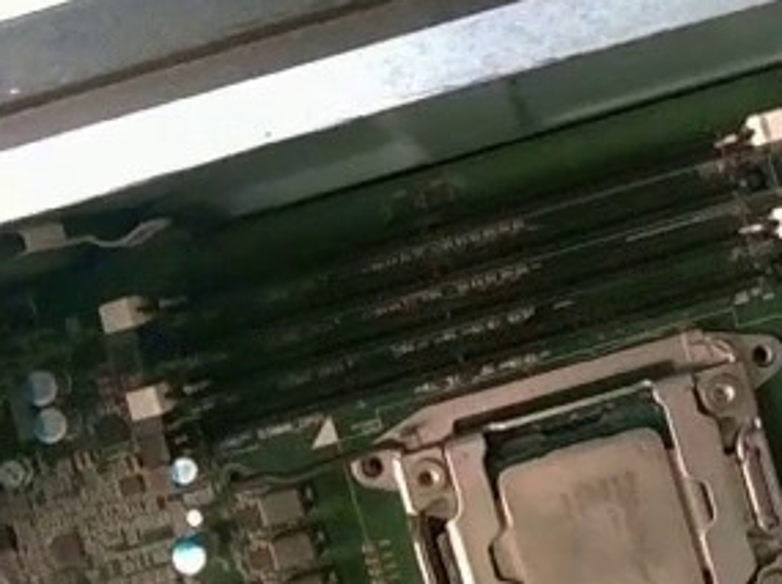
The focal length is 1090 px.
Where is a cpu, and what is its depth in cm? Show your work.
Position in the image: (602, 525)
Endpoints: (499, 562), (685, 512)
Size in pixels = sqrt((685 - 499)^2 + (562 - 512)^2) = 193 px
True size: about 4.3 cm
Depth = focal length * true size / size in pixels = 1090 * 4.3 / 193 = 24.3 cm
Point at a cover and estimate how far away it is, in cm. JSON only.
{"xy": [451, 536], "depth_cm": 24.6}
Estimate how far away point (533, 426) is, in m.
0.250
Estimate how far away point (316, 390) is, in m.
0.253
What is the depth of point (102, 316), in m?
0.237
